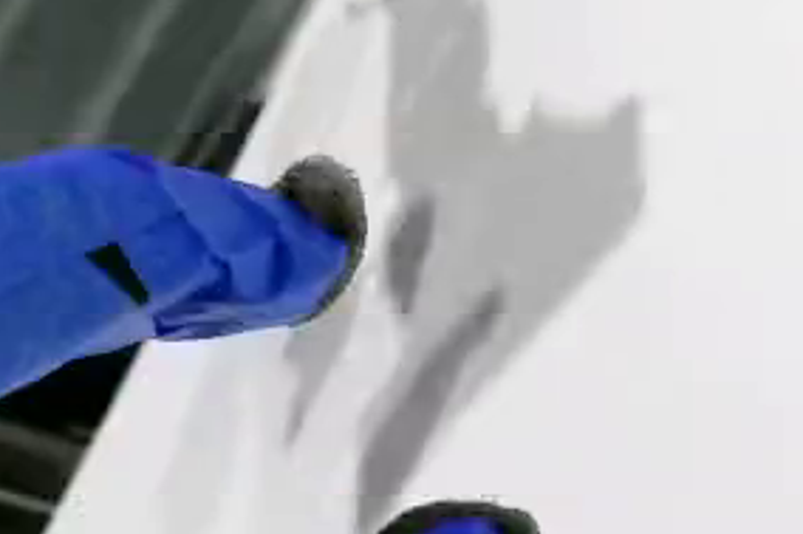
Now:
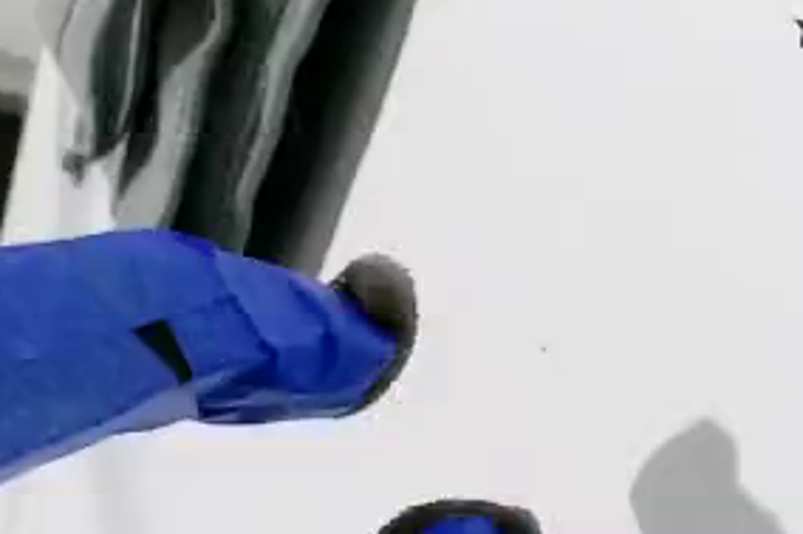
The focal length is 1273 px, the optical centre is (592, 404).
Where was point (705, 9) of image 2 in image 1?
out of view
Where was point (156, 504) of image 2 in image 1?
out of view
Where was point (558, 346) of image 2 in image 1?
out of view
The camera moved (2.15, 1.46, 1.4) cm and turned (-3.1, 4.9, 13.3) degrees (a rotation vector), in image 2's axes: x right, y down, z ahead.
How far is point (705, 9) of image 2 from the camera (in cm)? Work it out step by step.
In image 1: out of view, so can't triangulate
Depth by eye ≈ 16.5 cm
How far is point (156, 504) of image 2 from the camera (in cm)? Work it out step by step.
In image 1: out of view, so can't triangulate
Depth by eye ≈ 35.9 cm
